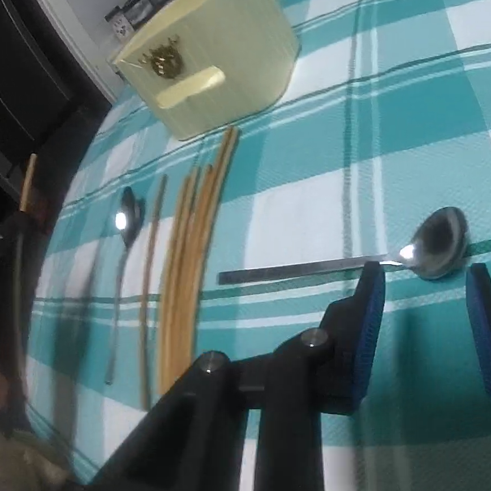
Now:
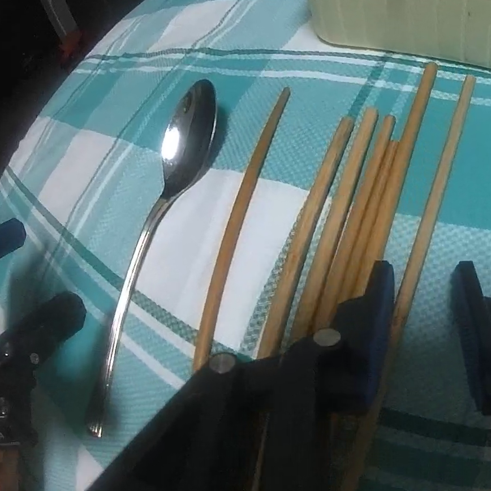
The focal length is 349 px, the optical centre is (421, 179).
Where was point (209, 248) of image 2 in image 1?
[145, 260]
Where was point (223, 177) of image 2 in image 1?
[147, 228]
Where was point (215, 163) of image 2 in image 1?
[143, 223]
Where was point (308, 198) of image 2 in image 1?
[176, 218]
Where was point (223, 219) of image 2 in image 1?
[149, 245]
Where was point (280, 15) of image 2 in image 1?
[160, 134]
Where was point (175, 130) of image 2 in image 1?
[121, 216]
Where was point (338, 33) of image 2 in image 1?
[182, 133]
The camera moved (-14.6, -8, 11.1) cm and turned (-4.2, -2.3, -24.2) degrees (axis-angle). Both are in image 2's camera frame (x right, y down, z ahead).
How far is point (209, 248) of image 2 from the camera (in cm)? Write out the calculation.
In image 1: (145, 260)
Lens distortion: too large to triangulate
Depth ≈ 12.9 cm
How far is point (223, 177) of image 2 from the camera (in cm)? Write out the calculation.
In image 1: (147, 228)
Lens distortion: too large to triangulate
Depth ≈ 15.1 cm
